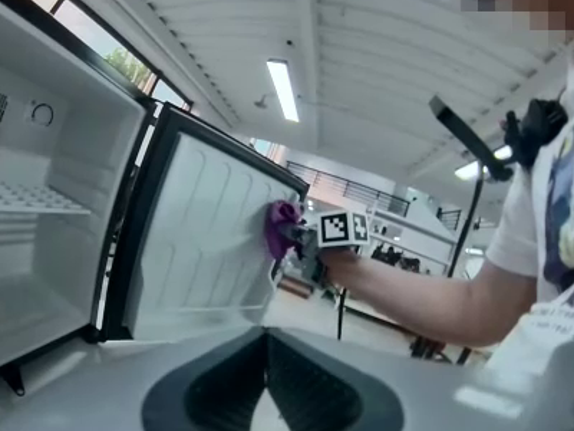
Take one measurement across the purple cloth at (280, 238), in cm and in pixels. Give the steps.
Real size ≈ 13.8 cm
Edge pixels: (278, 260), (284, 202)
Apparent size = √((284 − 278)² + (260 − 202)²) = 58 px
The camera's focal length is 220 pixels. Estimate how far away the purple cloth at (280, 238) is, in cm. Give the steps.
Distance from the camera = focal length × real size / apparent size = 220 × 13.8 / 58 = 52.3 cm
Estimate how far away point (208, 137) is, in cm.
35.3
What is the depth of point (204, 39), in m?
2.062
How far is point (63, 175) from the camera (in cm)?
32.1
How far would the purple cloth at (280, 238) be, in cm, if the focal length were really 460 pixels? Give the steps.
Distance from the camera = focal length × real size / apparent size = 460 × 13.8 / 58 = 109.4 cm
